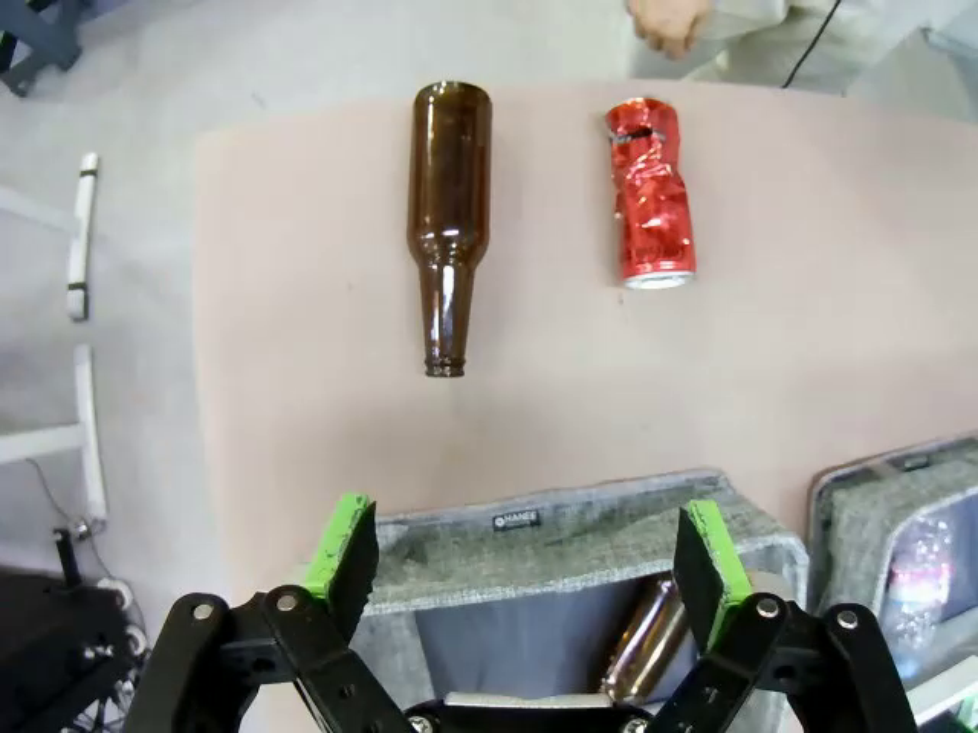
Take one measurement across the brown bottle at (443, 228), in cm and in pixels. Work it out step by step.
Actual size: about 5.3 cm
Edges: (408, 228), (487, 230)
Size in the image = sqrt((487 - 408)^2 + (230 - 228)^2) = 79 px
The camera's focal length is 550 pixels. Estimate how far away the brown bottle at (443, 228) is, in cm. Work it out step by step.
Depth = focal length * actual size / size in the image = 550 * 5.3 / 79 = 36.9 cm
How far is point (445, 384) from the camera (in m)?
0.411
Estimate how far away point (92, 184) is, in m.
1.054
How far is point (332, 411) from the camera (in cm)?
40.2
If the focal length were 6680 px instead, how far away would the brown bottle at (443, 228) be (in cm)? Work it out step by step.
Depth = focal length * actual size / size in the image = 6680 * 5.3 / 79 = 448.2 cm
